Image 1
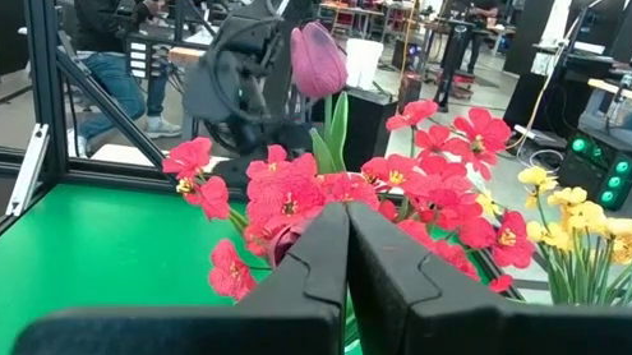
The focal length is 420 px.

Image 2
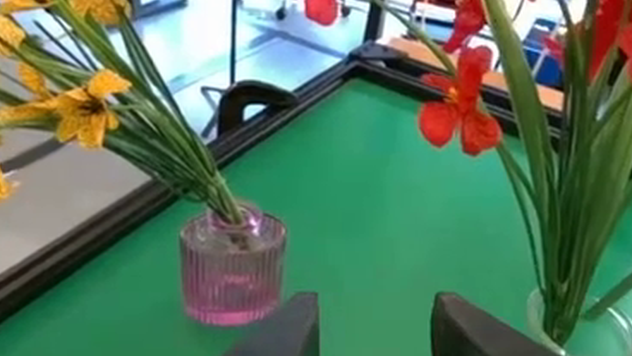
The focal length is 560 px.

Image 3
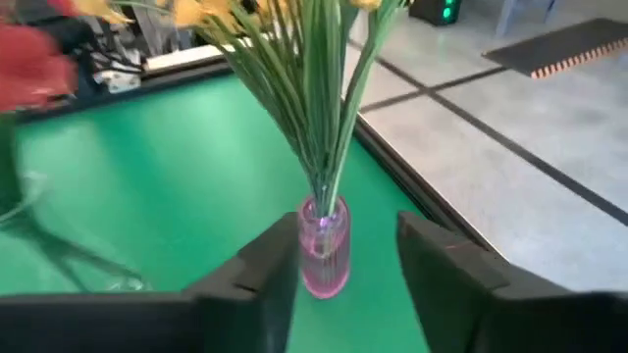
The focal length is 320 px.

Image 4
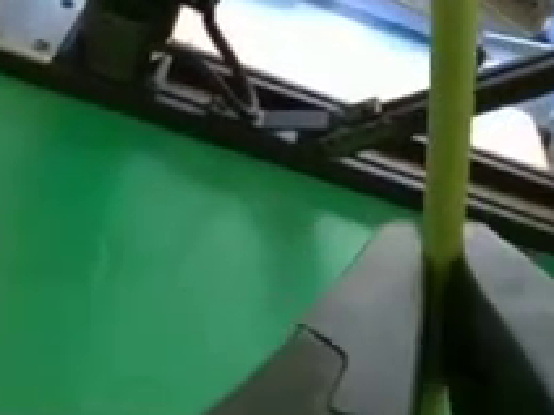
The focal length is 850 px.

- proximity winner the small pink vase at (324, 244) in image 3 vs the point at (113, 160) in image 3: The small pink vase at (324, 244) in image 3
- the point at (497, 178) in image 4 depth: 61.4 cm
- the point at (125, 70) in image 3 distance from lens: 58.6 cm
